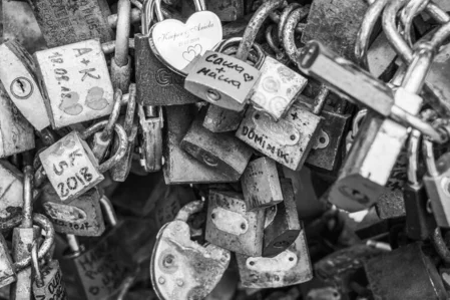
- Compute the norm of the vector from the padlock located at (154, 69) to the padlock shackle located at (292, 31). Measure in cm. Number only.
= 9.1
- Compute the norm of the vector from the heart lock with writing located at (183, 34) to the date written on lock located at (75, 82). Measure in cm. Number only.
= 7.6
- Compute the norm of the vector from the point at (316, 27) to the point at (23, 13). Measure in cm. Number only.
= 21.0
- Compute the norm of the vector from the point at (36, 114) to the rectangular padlock located at (66, 2). Measure in cm. Number only.
= 7.8
- Please tell me the depth of the padlock shackle located at (292, 31) as seen from the camera. Measure in cm. Number only.
= 61.8
- What distance separates the rectangular padlock located at (66, 2) from the camera (cm)? Number only.
= 64.7
- What's the camera's distance to the date written on lock located at (75, 82) (cm)? Number only.
= 62.0
- the camera and the point at (23, 13) more than 40 centimeters apart? Yes or no?
= Yes
